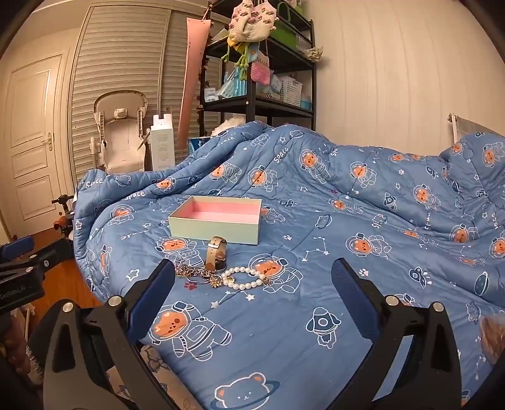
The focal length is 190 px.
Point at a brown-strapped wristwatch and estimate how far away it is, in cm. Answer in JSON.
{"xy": [216, 249], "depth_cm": 30.6}
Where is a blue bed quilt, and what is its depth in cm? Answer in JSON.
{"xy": [418, 225], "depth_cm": 44.9}
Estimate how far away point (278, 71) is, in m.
1.489
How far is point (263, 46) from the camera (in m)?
0.845
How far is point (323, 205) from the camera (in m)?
0.597
